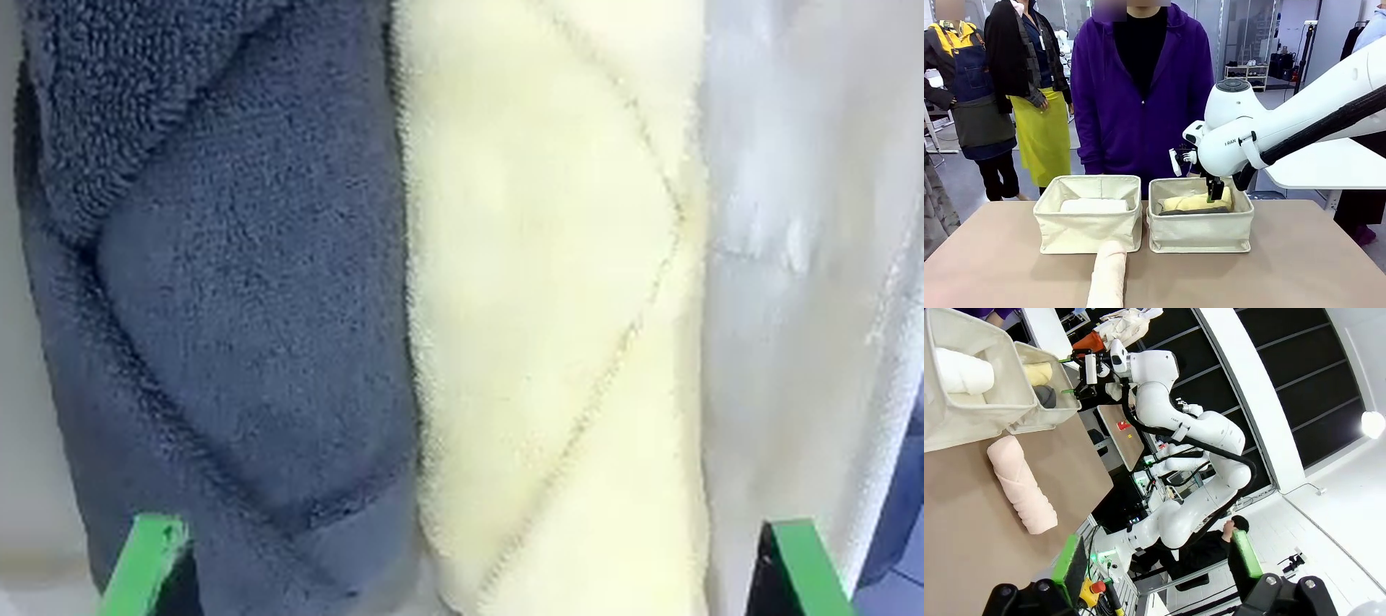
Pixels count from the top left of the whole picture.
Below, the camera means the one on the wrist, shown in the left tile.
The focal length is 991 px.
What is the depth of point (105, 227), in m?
0.18
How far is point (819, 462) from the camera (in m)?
0.24
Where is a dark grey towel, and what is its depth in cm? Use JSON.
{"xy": [203, 154], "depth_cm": 17.4}
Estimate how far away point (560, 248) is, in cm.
22.0
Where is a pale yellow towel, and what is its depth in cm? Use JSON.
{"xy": [556, 229], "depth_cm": 21.8}
